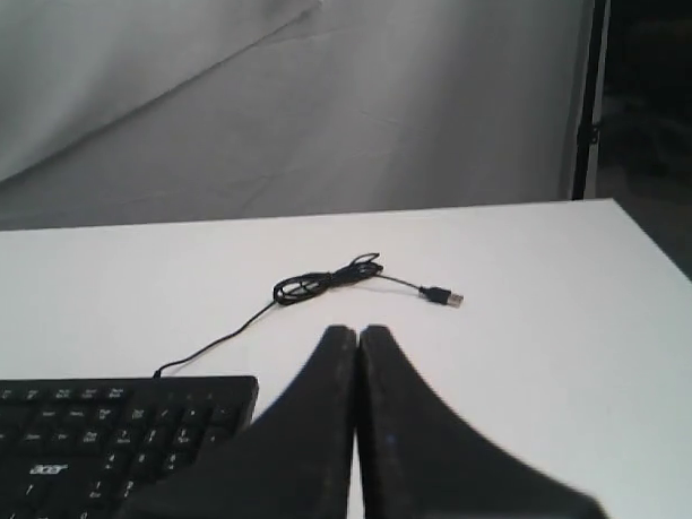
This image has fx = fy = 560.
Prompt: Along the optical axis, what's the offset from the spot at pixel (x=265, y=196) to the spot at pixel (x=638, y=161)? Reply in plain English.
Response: The depth of the spot at pixel (x=638, y=161) minus the depth of the spot at pixel (x=265, y=196) comes out to 137 cm.

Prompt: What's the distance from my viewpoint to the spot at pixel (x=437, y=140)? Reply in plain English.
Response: The spot at pixel (x=437, y=140) sits 105 cm from the camera.

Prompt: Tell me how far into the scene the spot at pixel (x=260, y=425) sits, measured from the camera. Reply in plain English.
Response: The camera sees the spot at pixel (x=260, y=425) at a depth of 8 cm.

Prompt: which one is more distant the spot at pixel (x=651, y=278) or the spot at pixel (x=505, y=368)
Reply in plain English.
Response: As for the spot at pixel (x=651, y=278) and the spot at pixel (x=505, y=368), the farther away is the spot at pixel (x=651, y=278).

